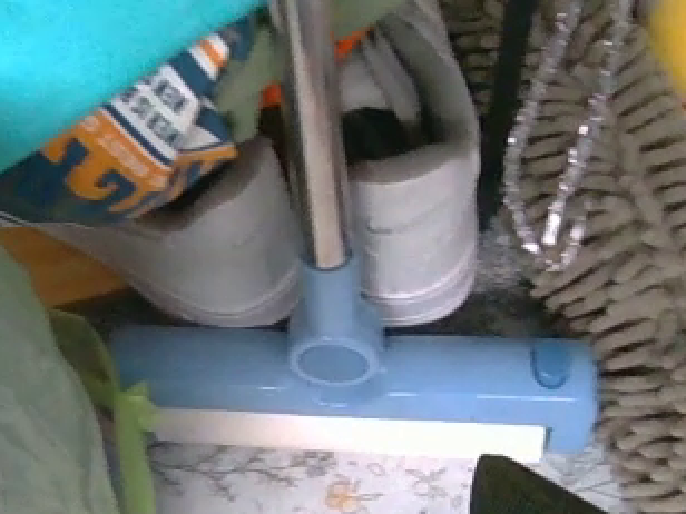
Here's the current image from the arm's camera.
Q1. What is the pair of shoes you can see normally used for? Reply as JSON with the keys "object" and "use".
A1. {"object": "shoes", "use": "worn on the feet for walking"}

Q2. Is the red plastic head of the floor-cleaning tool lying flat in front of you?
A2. The head is blue, not red.

Q3. Is the gap between the camera and the blue squeegee at (339, 374) smaller than 20 in?
A3. yes

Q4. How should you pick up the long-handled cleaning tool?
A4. Grip its metal pole firmly.

